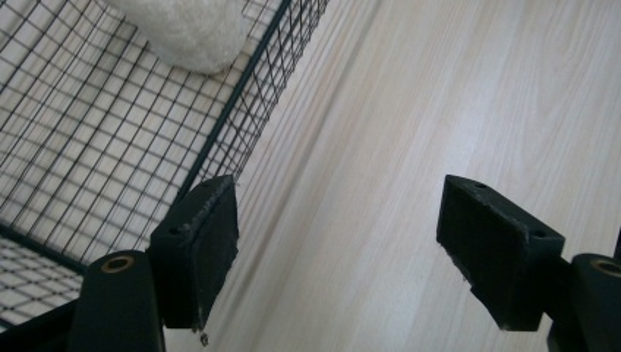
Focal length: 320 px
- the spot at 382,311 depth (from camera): 19.8 cm
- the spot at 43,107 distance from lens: 21.8 cm
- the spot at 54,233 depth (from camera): 20.3 cm
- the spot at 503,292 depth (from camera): 7.1 cm
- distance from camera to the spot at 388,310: 19.8 cm
